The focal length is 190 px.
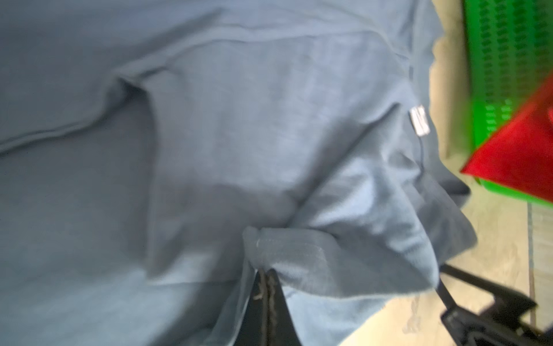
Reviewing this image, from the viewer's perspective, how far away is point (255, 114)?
124 mm

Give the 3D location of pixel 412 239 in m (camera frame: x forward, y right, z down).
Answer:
(0.136, 0.104, 0.048)

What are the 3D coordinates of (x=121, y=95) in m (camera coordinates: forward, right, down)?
(0.099, -0.074, -0.034)

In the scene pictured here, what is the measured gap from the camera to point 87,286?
97 millimetres

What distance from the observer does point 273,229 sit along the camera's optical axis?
0.410ft

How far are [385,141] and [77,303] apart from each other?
0.673ft

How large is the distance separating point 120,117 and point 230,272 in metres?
0.104

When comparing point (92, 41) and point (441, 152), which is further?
point (441, 152)

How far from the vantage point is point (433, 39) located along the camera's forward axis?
198mm

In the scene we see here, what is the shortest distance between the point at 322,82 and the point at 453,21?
21.4cm

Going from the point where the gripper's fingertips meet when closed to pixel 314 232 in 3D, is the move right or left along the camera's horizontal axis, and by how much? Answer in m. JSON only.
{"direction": "right", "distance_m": 0.033}

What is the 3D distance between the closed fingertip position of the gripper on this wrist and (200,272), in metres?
0.047

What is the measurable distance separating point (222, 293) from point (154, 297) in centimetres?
3.9

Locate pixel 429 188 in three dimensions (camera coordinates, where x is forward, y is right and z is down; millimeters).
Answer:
(189, 160, 19)

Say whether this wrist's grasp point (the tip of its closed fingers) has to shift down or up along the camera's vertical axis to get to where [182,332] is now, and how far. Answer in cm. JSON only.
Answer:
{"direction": "down", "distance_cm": 4.2}

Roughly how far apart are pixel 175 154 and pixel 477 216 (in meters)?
0.374

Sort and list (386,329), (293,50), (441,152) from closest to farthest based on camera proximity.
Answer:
(293,50) < (386,329) < (441,152)

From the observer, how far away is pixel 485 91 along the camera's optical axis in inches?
8.75

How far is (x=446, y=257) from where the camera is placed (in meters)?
0.183

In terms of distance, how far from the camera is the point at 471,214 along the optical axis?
253 mm

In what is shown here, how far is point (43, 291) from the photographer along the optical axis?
3.58 inches

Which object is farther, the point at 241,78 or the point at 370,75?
the point at 370,75

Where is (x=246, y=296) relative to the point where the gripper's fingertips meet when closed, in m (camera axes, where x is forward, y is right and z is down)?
(0.015, -0.010, 0.017)

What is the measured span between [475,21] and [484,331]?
0.283 metres

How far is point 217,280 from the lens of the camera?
4.81 inches

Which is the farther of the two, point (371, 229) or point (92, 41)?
point (371, 229)

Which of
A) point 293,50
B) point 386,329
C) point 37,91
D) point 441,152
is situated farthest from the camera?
point 441,152
